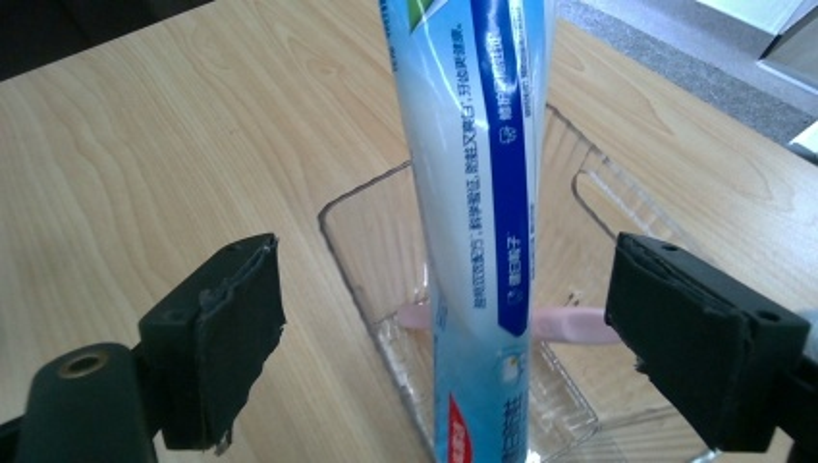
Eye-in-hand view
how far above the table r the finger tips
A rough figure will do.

120 mm

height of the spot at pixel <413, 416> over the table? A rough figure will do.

0 mm

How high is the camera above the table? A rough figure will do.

219 mm

